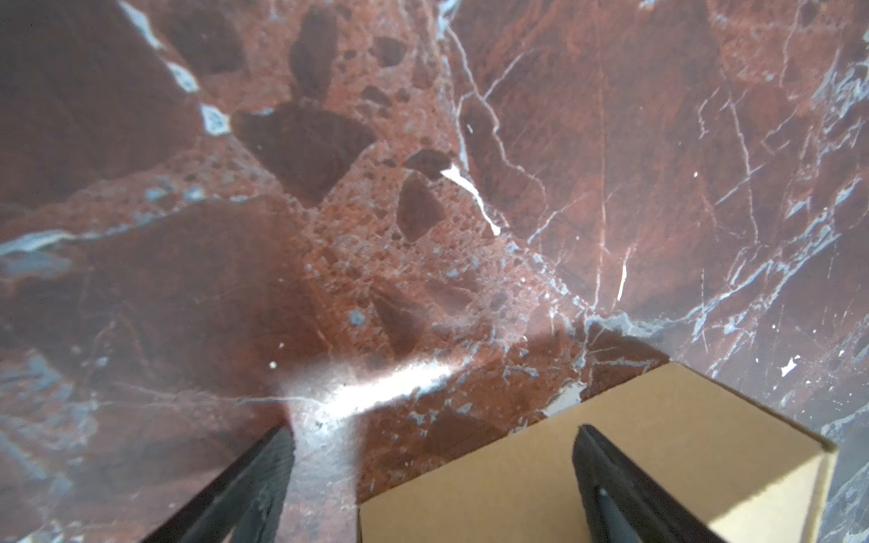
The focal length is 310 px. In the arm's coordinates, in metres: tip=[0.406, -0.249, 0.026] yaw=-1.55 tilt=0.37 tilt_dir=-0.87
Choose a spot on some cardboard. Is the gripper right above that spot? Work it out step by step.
Cardboard: pixel (747, 470)
Going straight down, the gripper lands at: (417, 411)
Error right in the picture ≈ 0.088 m
Error up in the picture ≈ -0.005 m
Picture right, in the arm's axes = (cos(yaw), sin(yaw)) = (cos(-1.55), sin(-1.55)) = (0.021, -1.000)
Picture up, in the arm's axes = (-sin(yaw), cos(yaw)) = (1.000, 0.021)
Move = error right × picture right + error up × picture up = 0.088 × (0.021, -1.000) + (-0.005) × (1.000, 0.021) = (-0.003, -0.088) m
Target = tip + move = (0.406, -0.249) + (-0.003, -0.088) = (0.403, -0.337) m
Distance to move = √((-0.003)² + (-0.088)²) = 0.088 m
Lined up (within 0.02 m)? 0.088 ≥ 0.02, so no
